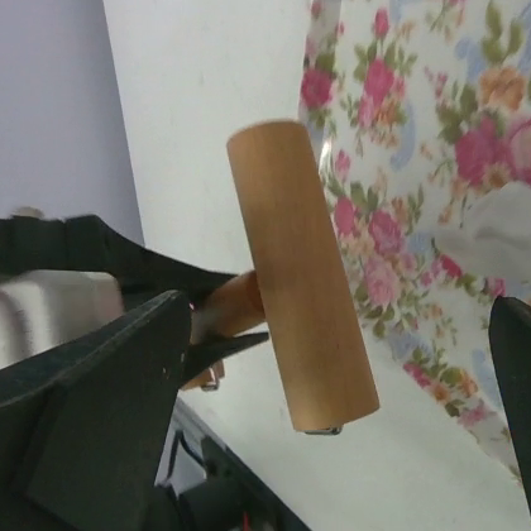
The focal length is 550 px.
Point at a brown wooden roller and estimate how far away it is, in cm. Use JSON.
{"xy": [325, 373], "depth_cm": 18.8}
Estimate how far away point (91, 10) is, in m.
0.751
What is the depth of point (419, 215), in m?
0.303
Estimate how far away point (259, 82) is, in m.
0.421
